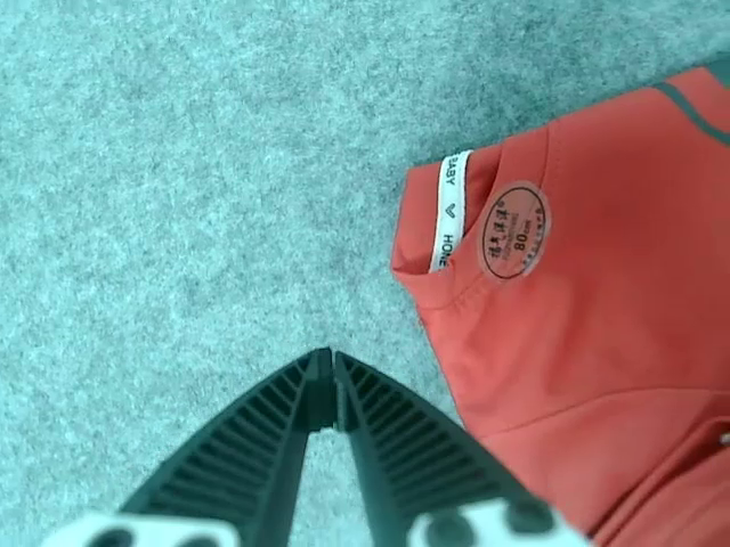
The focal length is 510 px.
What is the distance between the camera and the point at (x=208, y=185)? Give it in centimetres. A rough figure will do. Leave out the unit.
24
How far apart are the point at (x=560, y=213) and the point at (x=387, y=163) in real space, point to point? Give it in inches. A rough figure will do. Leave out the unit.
3
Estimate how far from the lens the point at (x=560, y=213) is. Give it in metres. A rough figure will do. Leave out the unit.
0.20
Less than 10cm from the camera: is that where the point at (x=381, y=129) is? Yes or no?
No
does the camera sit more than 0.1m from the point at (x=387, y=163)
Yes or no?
Yes
